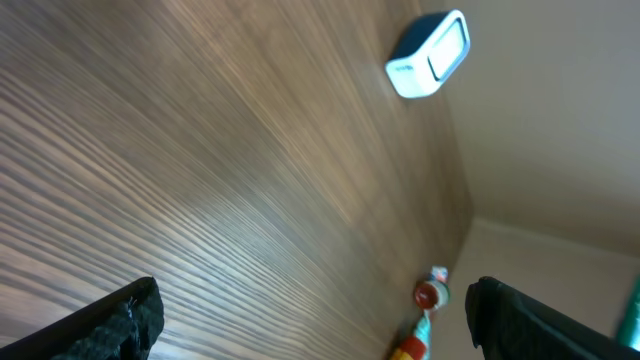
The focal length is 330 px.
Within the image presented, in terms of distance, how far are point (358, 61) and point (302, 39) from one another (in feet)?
0.377

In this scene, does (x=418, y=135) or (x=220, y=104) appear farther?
(x=418, y=135)

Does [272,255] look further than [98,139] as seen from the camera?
Yes

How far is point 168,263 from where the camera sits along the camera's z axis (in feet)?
1.020

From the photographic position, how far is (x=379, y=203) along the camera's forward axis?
23.08 inches

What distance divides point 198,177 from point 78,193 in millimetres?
98

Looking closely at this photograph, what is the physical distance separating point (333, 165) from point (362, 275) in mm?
232

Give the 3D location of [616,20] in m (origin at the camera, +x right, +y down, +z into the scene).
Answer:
(0.403, -0.219, 0.440)

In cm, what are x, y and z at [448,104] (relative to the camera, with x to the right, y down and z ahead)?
(28.5, -17.1, 72.5)

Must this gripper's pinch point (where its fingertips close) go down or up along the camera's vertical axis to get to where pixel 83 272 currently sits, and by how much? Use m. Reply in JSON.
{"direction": "down", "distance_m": 0.040}

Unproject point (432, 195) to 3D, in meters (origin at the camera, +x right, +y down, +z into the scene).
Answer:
(0.260, 0.034, 0.758)

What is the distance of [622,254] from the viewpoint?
81.3 cm

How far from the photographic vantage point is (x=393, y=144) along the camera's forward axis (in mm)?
585

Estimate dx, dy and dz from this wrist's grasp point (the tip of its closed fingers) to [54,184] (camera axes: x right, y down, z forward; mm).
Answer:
(-194, -31, 140)

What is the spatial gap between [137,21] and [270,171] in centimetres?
19.4

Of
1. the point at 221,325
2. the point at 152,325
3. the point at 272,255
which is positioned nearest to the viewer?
the point at 152,325

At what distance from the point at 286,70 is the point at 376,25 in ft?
0.640

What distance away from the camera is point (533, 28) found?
502mm

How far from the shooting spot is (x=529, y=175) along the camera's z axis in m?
0.767

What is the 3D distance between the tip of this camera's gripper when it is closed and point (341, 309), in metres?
0.497

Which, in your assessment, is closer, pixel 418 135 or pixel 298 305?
pixel 298 305

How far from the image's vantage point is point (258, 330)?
0.416 m

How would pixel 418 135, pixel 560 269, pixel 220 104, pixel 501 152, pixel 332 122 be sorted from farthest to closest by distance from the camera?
pixel 560 269 → pixel 501 152 → pixel 418 135 → pixel 332 122 → pixel 220 104

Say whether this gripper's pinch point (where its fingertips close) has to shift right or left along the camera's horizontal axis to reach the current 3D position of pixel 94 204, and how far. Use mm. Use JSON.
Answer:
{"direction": "left", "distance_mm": 180}

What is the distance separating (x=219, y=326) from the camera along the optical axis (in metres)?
0.369

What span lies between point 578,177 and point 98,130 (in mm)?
858

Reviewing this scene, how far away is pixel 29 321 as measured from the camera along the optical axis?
23.9cm
